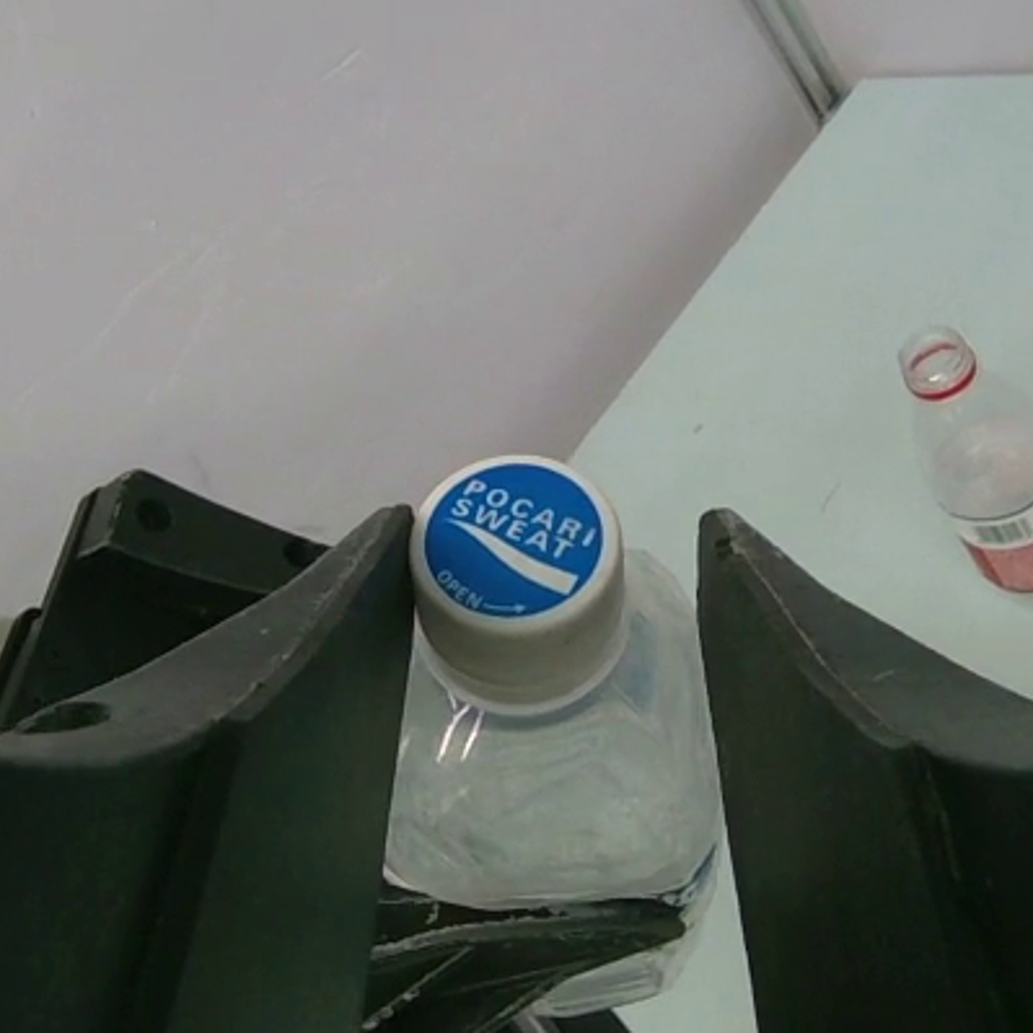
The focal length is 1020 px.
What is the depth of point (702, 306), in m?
0.860
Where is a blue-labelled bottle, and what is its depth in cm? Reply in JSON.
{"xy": [555, 767], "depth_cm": 15.9}
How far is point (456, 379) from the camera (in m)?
0.835
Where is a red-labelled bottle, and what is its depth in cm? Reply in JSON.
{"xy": [992, 456], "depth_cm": 45.9}
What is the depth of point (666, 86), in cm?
87.5
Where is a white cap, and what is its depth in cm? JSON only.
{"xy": [519, 591], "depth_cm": 12.8}
